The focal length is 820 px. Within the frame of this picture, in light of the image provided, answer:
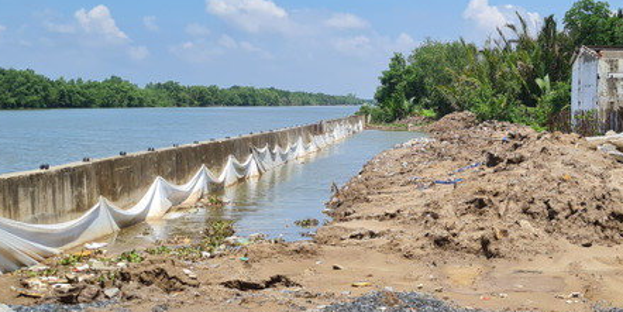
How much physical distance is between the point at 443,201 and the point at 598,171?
2.80m

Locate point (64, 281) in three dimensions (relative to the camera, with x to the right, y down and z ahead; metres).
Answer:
(-2.87, 1.48, 10.21)

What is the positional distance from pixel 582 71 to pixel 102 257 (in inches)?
865

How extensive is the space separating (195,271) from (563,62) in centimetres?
3148

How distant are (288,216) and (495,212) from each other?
7250 mm

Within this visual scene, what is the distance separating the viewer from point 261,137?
1309 inches

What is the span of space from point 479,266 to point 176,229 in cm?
806

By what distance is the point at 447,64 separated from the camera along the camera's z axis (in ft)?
234

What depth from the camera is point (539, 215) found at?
1229 cm

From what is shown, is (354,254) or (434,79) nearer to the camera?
(354,254)

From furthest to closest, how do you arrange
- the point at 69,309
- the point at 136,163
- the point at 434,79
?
the point at 434,79 → the point at 136,163 → the point at 69,309

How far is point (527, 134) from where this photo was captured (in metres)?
22.3

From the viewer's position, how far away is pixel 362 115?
73939 mm

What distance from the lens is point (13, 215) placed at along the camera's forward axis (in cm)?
1376

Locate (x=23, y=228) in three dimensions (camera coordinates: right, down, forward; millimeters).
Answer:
(-3928, 989, 12048)

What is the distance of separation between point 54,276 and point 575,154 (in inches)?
396

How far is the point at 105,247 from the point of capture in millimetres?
14290

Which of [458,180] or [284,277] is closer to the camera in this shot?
[284,277]

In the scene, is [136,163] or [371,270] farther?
[136,163]

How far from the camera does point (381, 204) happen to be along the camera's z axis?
55.1 feet

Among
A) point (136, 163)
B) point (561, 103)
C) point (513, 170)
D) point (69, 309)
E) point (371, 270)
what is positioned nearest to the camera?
point (69, 309)

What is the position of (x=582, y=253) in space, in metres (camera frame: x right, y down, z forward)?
(3.75, 1.36, 10.96)

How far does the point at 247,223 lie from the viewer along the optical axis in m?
18.1
